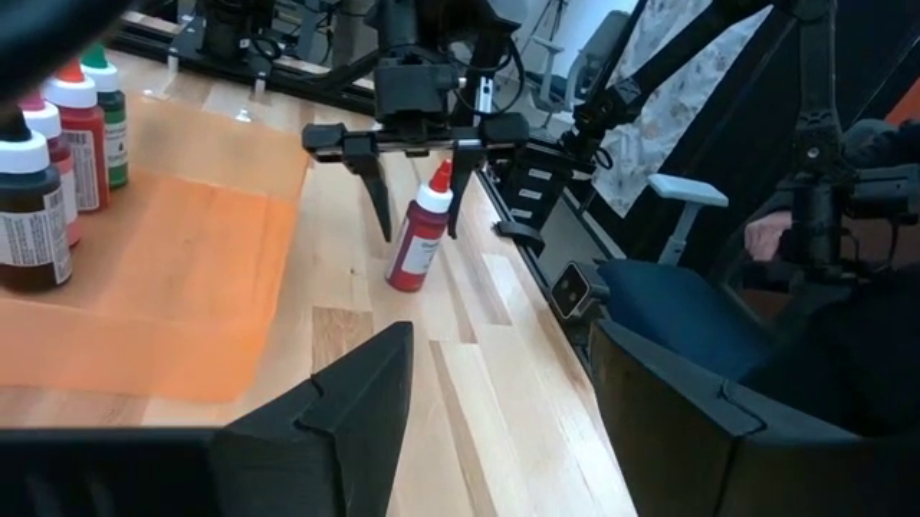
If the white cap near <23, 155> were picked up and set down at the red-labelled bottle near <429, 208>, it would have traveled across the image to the right.
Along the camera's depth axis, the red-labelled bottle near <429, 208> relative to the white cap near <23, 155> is farther.
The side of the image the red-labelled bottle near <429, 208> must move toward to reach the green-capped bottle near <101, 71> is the left.
